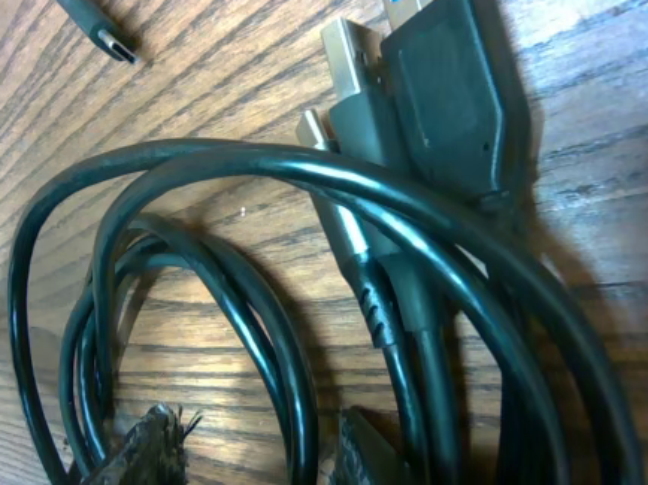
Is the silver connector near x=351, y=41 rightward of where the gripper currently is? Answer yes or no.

Yes

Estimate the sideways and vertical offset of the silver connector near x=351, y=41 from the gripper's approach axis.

14 mm right, 70 mm up

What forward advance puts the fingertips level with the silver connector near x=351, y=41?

16 mm

